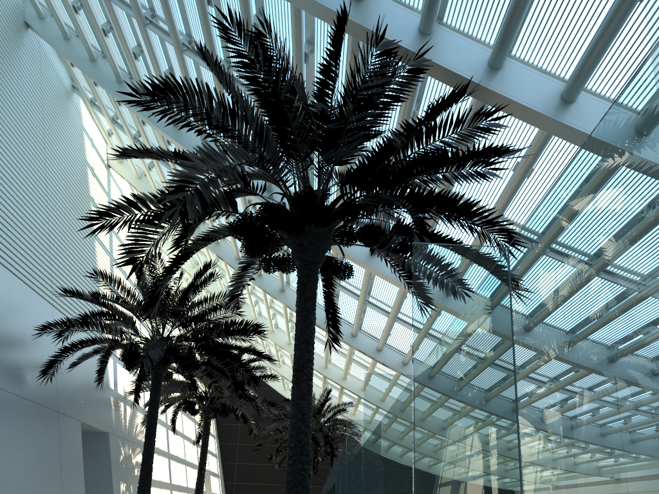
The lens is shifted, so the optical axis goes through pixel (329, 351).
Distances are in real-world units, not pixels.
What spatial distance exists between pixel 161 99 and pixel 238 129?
3.05ft

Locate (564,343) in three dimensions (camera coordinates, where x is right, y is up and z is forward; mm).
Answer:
(931, 33, 2227)

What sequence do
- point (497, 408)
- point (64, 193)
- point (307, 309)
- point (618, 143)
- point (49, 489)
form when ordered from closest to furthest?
point (618, 143) → point (497, 408) → point (307, 309) → point (49, 489) → point (64, 193)

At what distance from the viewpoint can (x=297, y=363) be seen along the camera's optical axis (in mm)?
6254

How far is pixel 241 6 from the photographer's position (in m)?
8.35

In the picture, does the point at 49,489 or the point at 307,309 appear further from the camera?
the point at 49,489

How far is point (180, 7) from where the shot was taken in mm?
10067

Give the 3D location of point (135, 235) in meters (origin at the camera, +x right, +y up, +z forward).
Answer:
(-1.87, 1.12, 5.41)

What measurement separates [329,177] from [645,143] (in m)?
4.90

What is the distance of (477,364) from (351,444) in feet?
18.7

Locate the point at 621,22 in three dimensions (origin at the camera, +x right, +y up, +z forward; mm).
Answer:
(2912, 3279, 5586)

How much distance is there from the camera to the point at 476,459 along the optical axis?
8.68 feet

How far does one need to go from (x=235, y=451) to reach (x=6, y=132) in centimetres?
2632

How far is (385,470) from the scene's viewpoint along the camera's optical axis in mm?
5412

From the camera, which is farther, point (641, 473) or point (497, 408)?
point (497, 408)

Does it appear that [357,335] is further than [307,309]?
Yes

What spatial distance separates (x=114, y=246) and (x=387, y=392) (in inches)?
635

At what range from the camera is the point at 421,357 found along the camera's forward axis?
2776mm

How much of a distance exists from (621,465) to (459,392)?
40.0 inches

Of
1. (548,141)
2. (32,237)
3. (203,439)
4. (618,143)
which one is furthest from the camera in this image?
(203,439)

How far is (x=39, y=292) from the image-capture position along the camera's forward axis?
40.8 ft

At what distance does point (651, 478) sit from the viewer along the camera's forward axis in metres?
1.61

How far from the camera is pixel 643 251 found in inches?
67.0
